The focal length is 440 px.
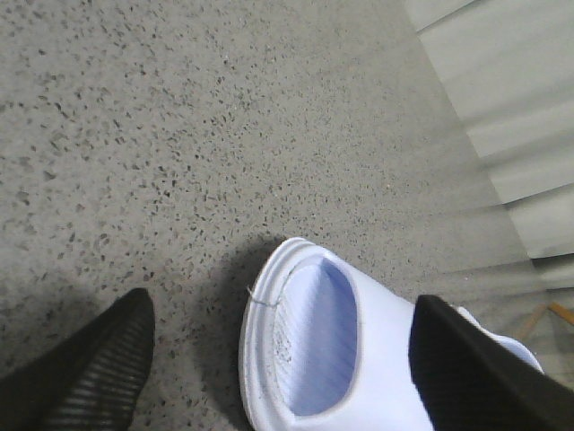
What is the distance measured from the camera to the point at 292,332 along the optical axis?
20.3 cm

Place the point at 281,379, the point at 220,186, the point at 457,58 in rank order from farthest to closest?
1. the point at 457,58
2. the point at 220,186
3. the point at 281,379

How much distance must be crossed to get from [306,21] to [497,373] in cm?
30.5

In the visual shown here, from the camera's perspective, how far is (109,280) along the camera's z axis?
155mm

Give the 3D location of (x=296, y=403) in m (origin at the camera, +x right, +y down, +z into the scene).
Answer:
(0.004, 0.085, 0.183)

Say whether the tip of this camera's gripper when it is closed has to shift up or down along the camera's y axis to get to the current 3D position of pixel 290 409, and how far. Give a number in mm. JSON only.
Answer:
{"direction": "down", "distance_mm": 51}

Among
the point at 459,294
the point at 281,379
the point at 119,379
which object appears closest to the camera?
the point at 119,379

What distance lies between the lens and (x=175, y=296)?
6.91 inches

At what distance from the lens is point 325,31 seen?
358mm

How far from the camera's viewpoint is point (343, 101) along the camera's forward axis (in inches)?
13.94

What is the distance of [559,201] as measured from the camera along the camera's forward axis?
0.813m

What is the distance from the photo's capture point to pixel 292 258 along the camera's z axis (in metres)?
0.195

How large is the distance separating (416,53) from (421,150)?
0.156 m

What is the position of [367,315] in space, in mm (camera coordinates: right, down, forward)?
(36, 54, 203)

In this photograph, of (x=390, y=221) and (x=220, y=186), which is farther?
(x=390, y=221)

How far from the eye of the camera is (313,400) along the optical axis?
0.185 m

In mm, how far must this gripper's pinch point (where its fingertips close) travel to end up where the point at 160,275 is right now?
75

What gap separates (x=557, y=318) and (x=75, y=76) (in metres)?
1.136

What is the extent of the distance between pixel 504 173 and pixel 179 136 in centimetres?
72.5

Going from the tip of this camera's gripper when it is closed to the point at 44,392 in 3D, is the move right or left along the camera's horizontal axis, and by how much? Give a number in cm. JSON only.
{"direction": "left", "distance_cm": 3.6}

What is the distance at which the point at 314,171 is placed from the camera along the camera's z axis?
0.952 ft

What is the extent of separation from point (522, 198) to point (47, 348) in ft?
2.809

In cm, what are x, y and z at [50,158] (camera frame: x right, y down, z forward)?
(-7.9, -1.3, 14.9)

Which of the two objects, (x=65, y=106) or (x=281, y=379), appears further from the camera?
(x=281, y=379)

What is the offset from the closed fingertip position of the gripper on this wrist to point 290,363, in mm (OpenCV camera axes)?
(2, 39, 79)

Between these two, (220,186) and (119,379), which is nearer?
(119,379)

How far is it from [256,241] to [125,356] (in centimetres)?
13.4
